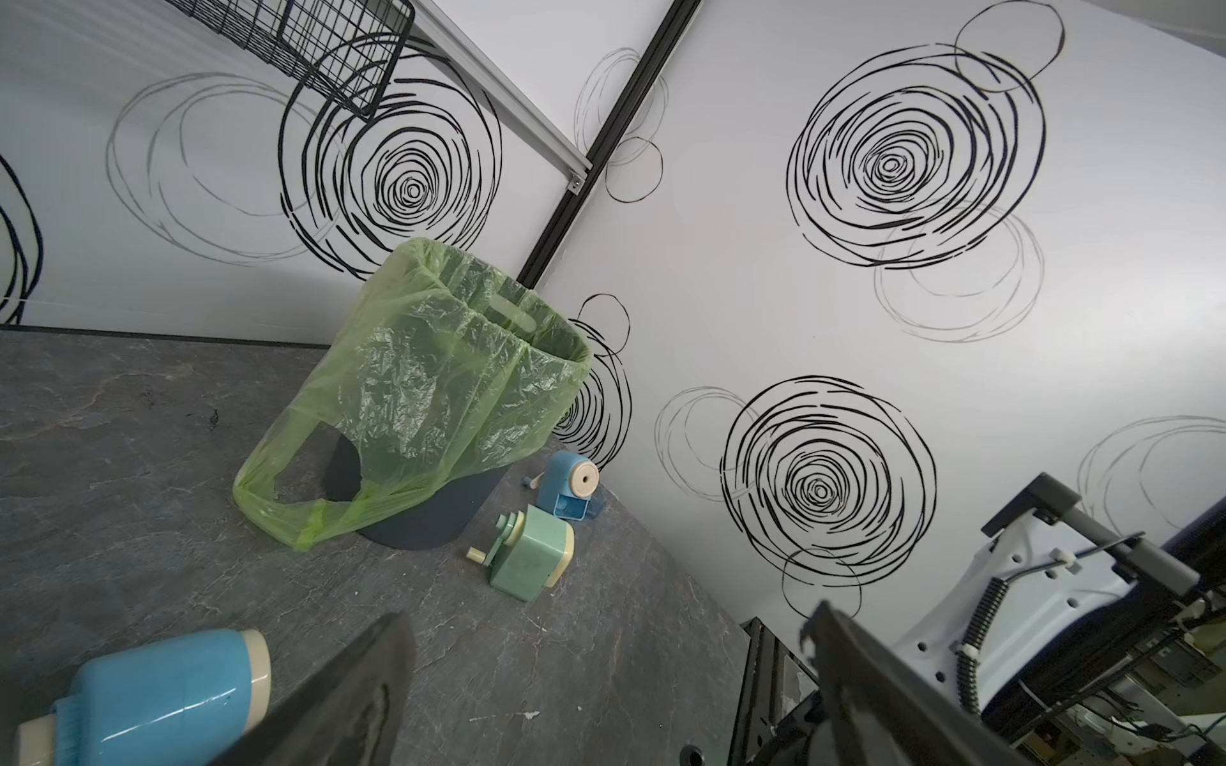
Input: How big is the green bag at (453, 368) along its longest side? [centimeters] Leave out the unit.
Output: 29.8
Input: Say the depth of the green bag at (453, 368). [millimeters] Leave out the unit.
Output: 328
